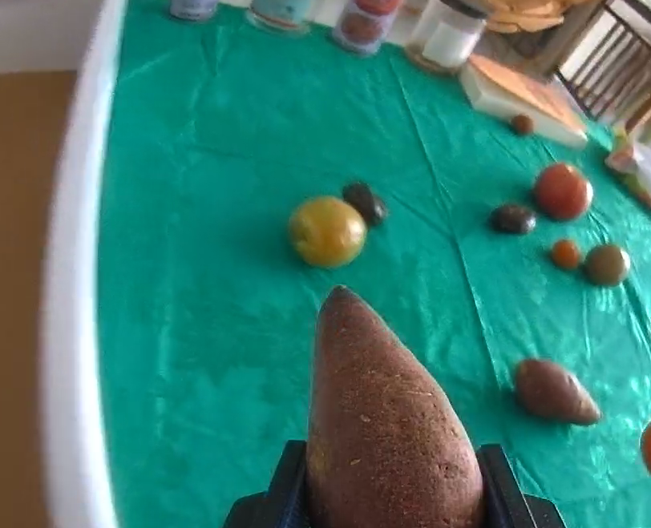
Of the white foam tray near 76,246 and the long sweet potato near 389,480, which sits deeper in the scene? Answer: The white foam tray
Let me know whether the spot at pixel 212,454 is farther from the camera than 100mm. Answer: Yep
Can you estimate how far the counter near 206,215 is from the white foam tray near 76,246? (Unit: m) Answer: 0.166m
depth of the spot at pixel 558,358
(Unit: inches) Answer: 15.1in
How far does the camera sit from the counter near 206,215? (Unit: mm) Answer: 352mm
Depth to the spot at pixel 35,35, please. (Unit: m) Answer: 0.351m
